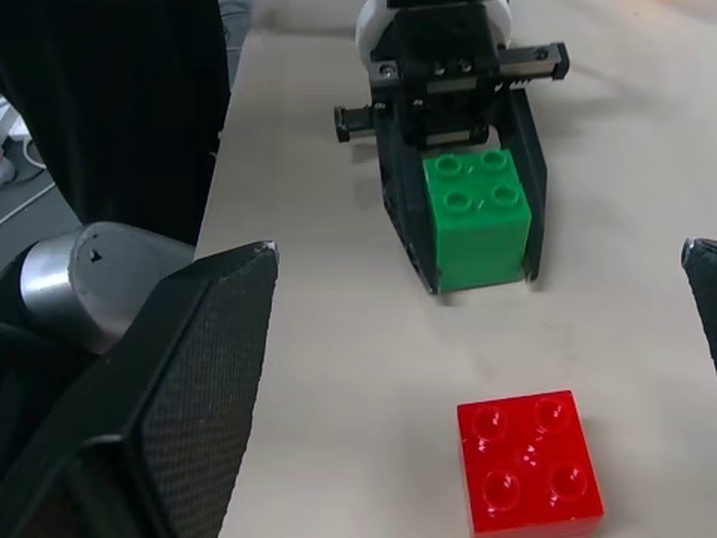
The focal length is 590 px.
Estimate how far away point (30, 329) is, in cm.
33.7
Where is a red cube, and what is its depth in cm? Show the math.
Position in the image: (528, 464)
Opposite edges: (467, 483), (591, 466)
Apparent size = √((591 − 467)² + (483 − 466)²) = 125 px
Actual size ≈ 3.0 cm
Depth = focal length × actual size / apparent size = 590 × 3.0 / 125 = 14.2 cm
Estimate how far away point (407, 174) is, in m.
0.214
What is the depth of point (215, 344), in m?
0.074
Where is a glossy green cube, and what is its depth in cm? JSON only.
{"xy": [481, 212], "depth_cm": 18.9}
